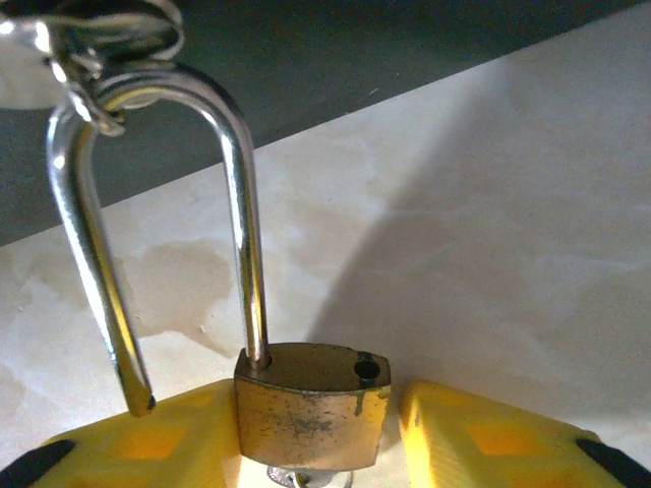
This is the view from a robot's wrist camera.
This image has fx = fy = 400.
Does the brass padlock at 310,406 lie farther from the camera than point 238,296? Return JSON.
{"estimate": false}
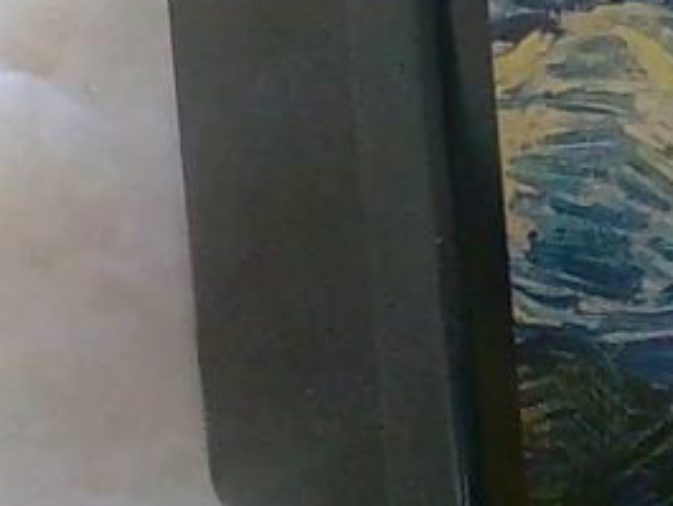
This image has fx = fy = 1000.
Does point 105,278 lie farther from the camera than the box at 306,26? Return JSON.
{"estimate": true}
